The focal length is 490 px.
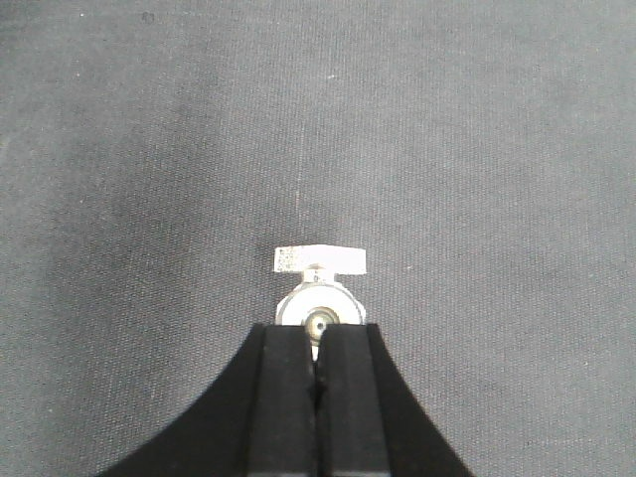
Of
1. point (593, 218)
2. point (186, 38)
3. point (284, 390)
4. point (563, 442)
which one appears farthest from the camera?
point (186, 38)

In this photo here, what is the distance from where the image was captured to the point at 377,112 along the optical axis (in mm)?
304

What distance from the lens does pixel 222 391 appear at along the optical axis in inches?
3.24

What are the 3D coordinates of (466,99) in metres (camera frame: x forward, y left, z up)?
(0.306, -0.099, 0.073)

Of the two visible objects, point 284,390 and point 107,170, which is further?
point 107,170

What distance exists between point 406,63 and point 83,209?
0.216 m

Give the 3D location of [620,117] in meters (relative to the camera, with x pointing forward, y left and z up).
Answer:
(0.304, -0.192, 0.061)

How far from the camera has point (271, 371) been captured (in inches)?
3.50

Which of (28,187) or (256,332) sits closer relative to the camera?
(256,332)

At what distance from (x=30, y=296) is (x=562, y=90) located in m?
0.339

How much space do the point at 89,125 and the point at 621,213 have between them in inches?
12.70

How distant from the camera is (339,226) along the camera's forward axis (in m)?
0.284

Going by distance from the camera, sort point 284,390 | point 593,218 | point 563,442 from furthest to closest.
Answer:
point 593,218
point 563,442
point 284,390

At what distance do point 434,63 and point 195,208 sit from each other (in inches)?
6.85

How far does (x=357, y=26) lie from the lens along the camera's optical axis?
31.9cm

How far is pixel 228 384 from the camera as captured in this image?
3.32 inches

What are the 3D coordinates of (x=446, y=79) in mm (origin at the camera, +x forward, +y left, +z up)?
(309, -88, 86)

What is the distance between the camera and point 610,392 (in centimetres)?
26.6

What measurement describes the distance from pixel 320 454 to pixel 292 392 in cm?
1.3

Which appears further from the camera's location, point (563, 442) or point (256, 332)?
point (563, 442)

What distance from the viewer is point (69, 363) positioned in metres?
0.271

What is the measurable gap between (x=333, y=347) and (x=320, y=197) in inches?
7.82

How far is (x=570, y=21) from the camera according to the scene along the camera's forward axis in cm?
31.8
